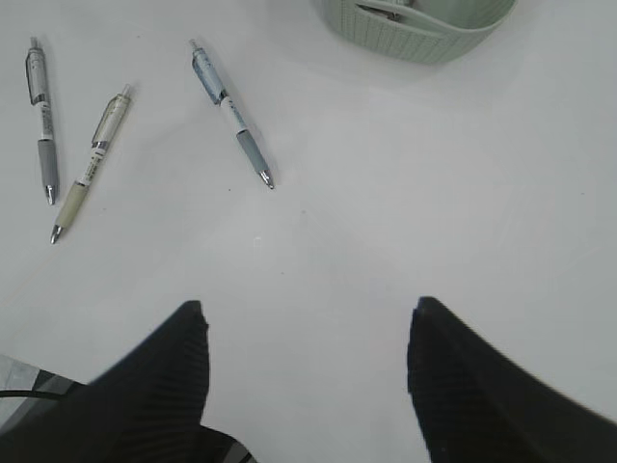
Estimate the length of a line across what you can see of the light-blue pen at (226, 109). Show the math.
Real size ≈ 15.0 cm
Edges: (190, 45), (271, 188)
Size in the image = sqrt((271 - 190)^2 + (188 - 45)^2) = 164 px
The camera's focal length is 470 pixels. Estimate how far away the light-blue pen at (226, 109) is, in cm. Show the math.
Distance from the camera = focal length * real size / size in the image = 470 * 15.0 / 164 = 43.0 cm
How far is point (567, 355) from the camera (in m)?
0.397
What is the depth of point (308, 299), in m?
0.401
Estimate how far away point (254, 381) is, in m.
0.394
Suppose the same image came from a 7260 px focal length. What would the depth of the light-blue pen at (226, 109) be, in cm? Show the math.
Distance from the camera = focal length * real size / size in the image = 7260 * 15.0 / 164 = 664.0 cm
